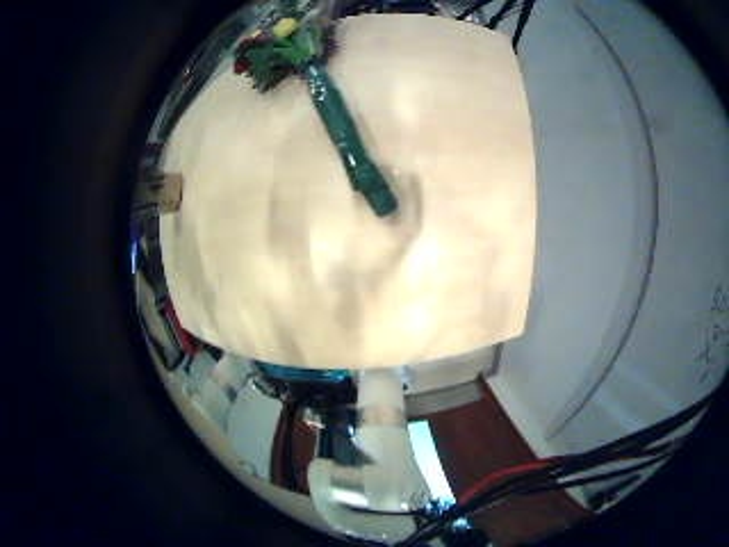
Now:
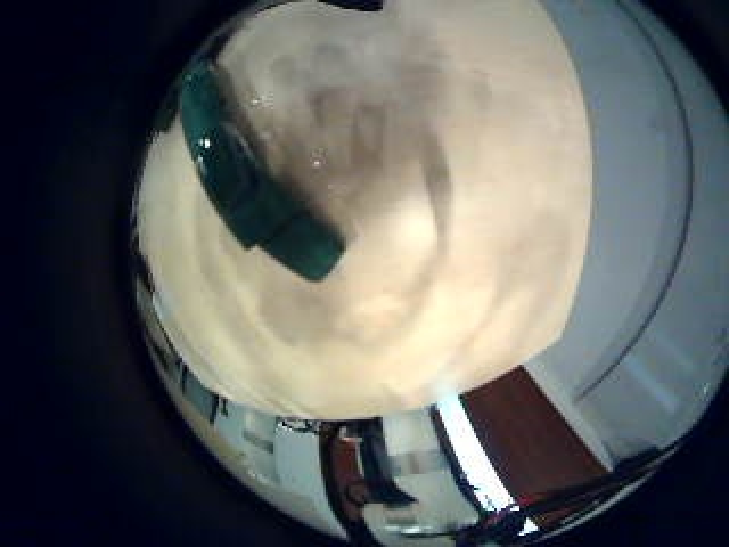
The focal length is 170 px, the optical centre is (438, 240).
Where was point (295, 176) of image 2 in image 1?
[386, 174]
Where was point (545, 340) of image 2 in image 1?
[505, 329]
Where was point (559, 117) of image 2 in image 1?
[512, 172]
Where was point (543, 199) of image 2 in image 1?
[495, 213]
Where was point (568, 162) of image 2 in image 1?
[515, 197]
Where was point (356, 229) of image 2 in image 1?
[405, 203]
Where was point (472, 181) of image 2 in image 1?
[458, 196]
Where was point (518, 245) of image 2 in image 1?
[479, 234]
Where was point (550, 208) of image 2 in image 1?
[500, 219]
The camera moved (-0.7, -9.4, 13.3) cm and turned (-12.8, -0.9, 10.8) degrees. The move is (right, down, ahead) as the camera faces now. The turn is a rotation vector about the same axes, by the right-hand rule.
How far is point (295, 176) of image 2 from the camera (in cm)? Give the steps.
Match in image 1: (386, 174)
Lens distortion: too large to triangulate
Depth by eye: about 8.2 cm
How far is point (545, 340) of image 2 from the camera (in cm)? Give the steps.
Match in image 1: (505, 329)
Lens distortion: too large to triangulate
Depth by eye: about 25.3 cm
